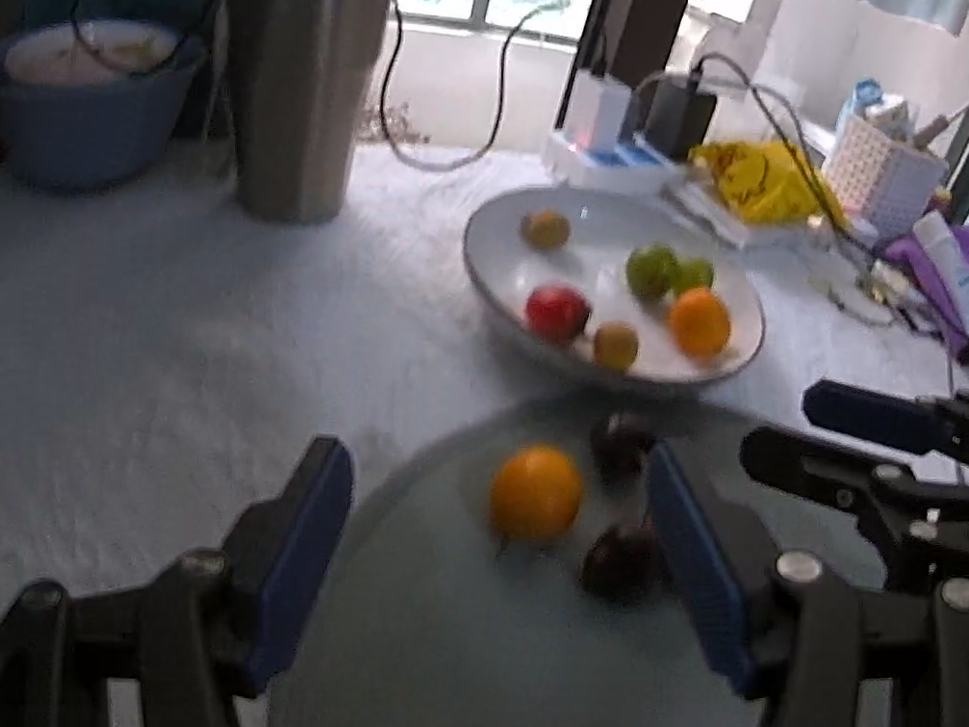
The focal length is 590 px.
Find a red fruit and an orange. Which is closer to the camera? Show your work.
Red fruit: pixel (554, 309), depth ≈ 28.0 cm
Orange: pixel (538, 487), depth ≈ 19.3 cm
Comparison: 19.3 < 28.0
Closer: orange
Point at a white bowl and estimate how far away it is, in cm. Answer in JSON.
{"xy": [613, 226], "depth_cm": 38.5}
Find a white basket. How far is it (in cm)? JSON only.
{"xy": [880, 178], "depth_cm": 46.0}
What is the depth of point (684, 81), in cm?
45.0
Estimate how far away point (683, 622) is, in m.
0.187
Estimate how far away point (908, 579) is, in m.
0.096
